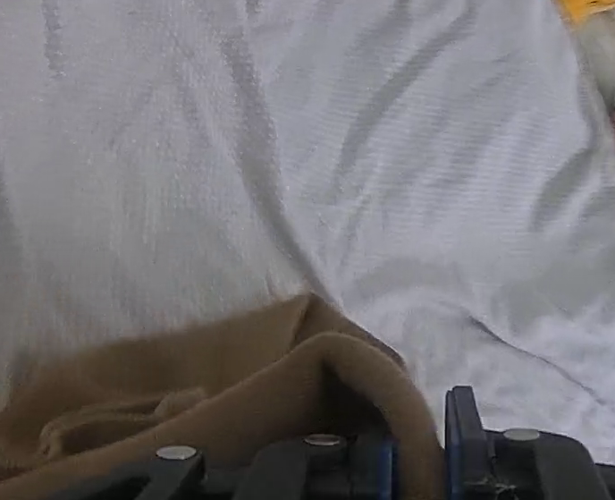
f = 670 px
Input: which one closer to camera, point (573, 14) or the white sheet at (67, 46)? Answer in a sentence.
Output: The white sheet at (67, 46) is closer to the camera.
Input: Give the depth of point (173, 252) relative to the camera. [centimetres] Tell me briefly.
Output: Around 43.0 cm.
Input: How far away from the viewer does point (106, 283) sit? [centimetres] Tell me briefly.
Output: 39.1 cm, roughly.
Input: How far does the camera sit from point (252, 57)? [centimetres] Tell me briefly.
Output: Estimated at 53.6 cm.
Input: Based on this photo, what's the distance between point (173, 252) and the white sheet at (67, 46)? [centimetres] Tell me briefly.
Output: Estimated: 15.9 cm.
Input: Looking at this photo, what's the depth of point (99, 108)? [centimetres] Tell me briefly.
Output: Roughly 42.7 cm.
